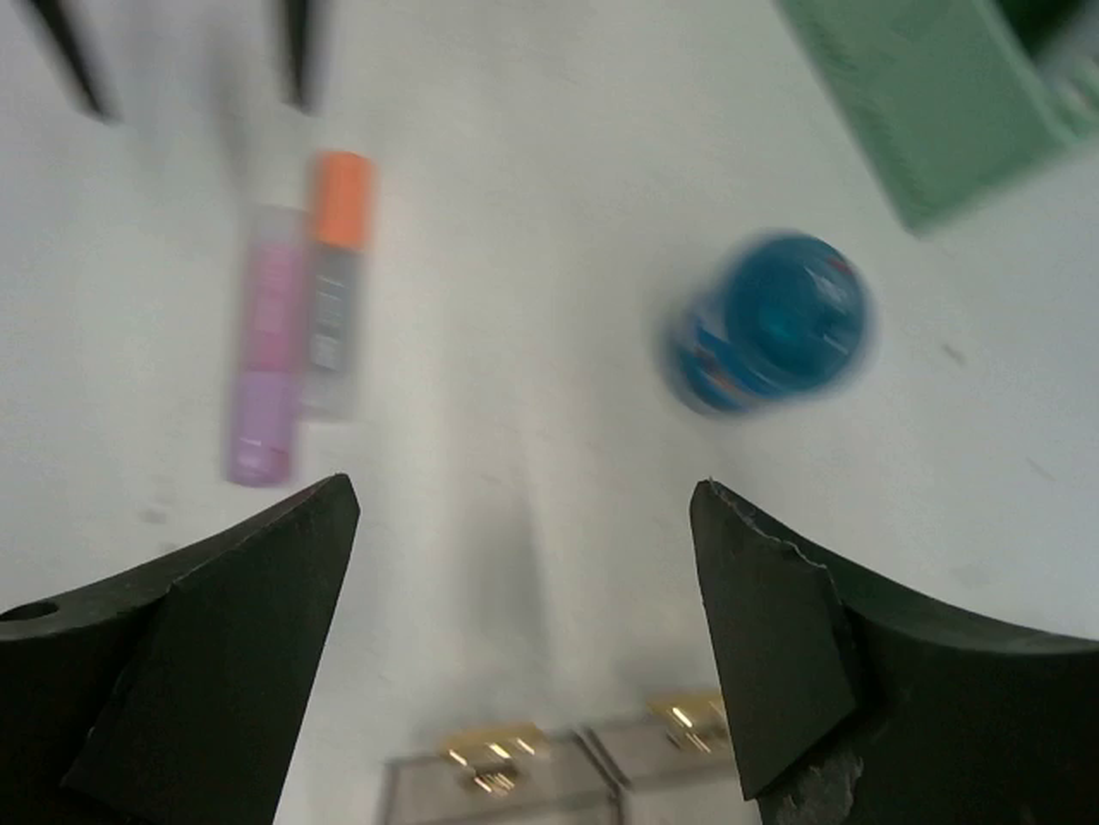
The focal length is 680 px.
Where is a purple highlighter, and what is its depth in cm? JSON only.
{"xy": [265, 403], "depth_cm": 27.0}
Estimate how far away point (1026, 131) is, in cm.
27.8
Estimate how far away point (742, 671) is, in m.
0.115
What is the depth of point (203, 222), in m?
0.290
